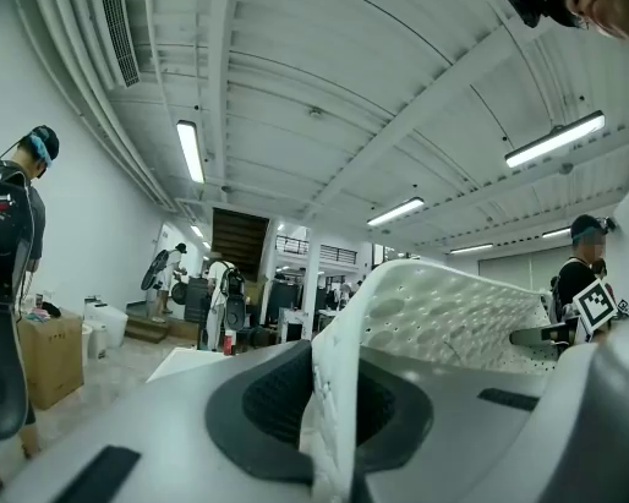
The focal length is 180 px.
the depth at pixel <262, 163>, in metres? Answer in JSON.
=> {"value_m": 2.398}
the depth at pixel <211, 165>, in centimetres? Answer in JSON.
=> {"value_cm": 240.2}
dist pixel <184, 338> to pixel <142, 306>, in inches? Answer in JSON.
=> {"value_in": 57.4}
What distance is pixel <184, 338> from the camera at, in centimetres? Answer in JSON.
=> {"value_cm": 263.4}
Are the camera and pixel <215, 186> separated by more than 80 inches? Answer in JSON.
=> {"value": true}
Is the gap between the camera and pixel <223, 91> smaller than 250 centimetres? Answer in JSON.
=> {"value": true}
